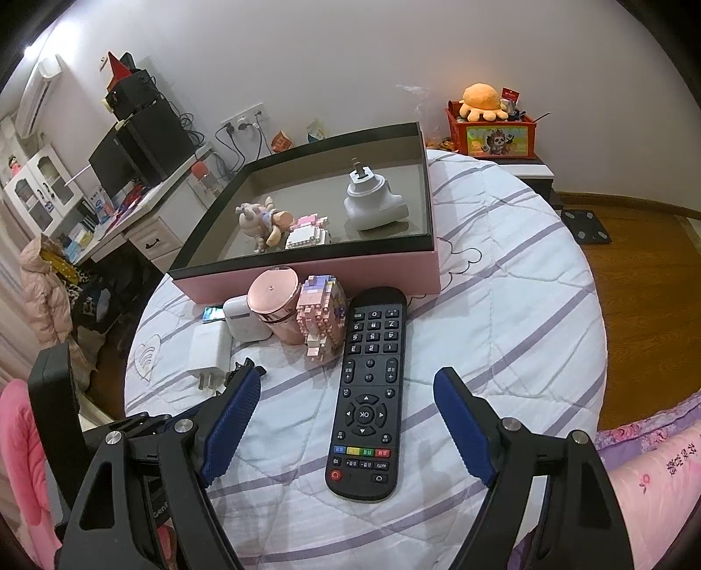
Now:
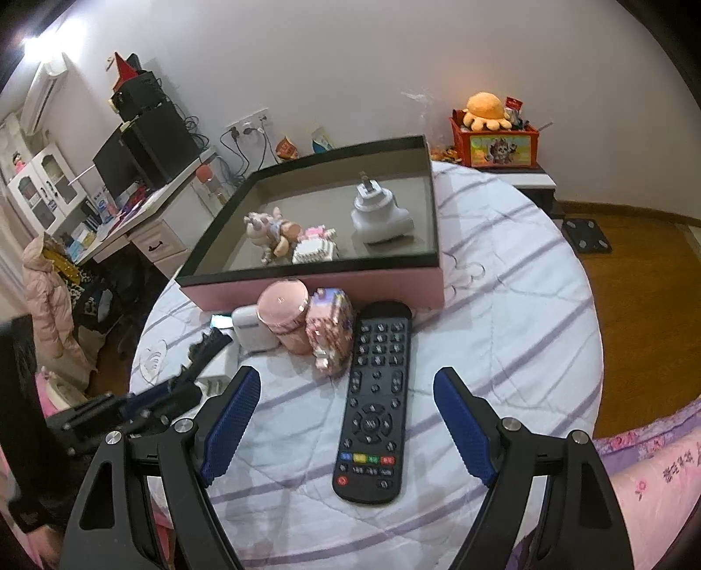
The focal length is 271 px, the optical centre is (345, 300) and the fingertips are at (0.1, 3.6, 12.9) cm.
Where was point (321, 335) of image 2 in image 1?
[312, 322]
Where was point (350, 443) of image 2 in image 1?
[343, 435]
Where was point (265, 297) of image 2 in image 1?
[256, 286]
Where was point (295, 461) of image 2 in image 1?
[288, 454]
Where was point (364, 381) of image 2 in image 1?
[357, 370]
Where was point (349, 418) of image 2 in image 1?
[342, 409]
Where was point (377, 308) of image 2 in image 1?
[370, 295]
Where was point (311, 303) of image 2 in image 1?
[302, 290]
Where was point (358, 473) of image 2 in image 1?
[352, 467]
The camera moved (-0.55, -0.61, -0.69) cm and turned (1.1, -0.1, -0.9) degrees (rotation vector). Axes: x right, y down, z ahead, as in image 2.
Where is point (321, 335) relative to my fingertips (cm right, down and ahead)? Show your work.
Same point in image 1: (312, 322)
Lens distortion: small
Corrected for the turn = (312, 322) rotated by (-1.1, 0.1, 0.9) degrees = (312, 327)
Shift in x = 312 - 321 = -9 px, too small to triangulate
Depth by eye ≈ 18.5 cm
Right of the camera = (x - centre x) * depth / focal length = (321 - 345) * 18.5 / 271 = -1.6 cm
Down from the camera = (y - centre y) * depth / focal length = (335 - 300) * 18.5 / 271 = 2.4 cm
Offset = (right, down, depth) - fingertips = (-1.6, 2.4, 18.5) - (0.1, 3.6, 12.9) = (-1.7, -1.2, 5.6) cm
Would the fingertips close on that exact spot? no
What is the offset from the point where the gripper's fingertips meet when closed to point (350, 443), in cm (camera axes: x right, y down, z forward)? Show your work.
Same point in image 1: (343, 435)
Lens distortion: too large to triangulate
Depth by eye ≈ 16.0 cm
Right of the camera ≈ 0.3 cm
Down from the camera ≈ 9.3 cm
Offset = (right, down, depth) - fingertips = (0.3, 9.3, 16.0) - (0.1, 3.6, 12.9) = (0.2, 5.7, 3.1) cm
Would the fingertips close on that exact spot? no
